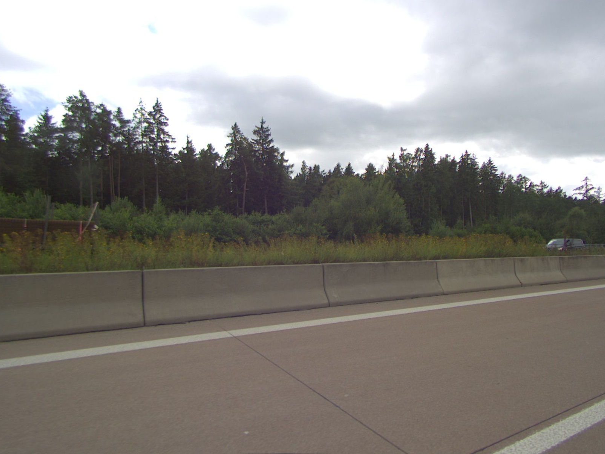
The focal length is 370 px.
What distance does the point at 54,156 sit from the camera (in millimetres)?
70478

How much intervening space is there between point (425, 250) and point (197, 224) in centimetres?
3602

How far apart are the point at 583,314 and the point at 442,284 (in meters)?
2.88

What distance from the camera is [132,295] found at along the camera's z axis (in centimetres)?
566

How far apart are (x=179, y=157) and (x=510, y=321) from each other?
7549 cm

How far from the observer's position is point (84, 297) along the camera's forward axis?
531 centimetres

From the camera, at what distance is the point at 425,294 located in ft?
28.8

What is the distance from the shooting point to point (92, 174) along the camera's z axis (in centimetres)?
6874

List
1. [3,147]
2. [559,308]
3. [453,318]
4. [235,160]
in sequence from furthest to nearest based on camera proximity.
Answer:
[235,160]
[3,147]
[559,308]
[453,318]

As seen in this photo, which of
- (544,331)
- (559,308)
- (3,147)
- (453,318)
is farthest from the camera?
(3,147)

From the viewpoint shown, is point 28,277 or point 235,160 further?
point 235,160

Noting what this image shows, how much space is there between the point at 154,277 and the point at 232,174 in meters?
72.3

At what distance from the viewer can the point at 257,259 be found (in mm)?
7155

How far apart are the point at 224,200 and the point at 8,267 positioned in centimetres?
7170

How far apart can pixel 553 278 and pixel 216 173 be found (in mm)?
71396

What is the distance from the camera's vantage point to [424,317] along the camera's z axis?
6546 millimetres

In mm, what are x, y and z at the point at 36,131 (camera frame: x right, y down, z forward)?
(-45385, -15566, 61693)

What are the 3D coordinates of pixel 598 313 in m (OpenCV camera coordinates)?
(5.60, 1.57, 7.31)

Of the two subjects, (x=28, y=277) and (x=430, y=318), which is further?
(x=430, y=318)

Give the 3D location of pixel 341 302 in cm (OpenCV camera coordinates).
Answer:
(79, 148, 767)

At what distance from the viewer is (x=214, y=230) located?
44398mm

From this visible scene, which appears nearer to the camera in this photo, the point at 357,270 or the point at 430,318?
the point at 430,318

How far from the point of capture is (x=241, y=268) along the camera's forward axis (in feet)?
22.0
